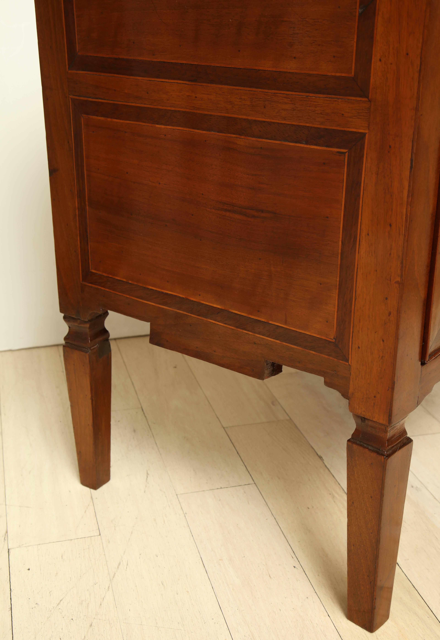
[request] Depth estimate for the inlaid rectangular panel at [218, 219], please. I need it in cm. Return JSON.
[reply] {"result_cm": 111.0}
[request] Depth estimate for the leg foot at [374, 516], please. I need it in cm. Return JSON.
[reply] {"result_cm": 109.0}
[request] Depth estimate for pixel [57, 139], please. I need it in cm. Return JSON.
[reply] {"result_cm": 124.1}
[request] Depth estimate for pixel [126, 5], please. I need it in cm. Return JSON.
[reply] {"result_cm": 112.1}
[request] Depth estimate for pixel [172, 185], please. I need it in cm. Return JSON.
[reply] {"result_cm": 114.2}
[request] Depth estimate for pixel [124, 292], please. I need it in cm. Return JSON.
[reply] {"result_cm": 125.0}
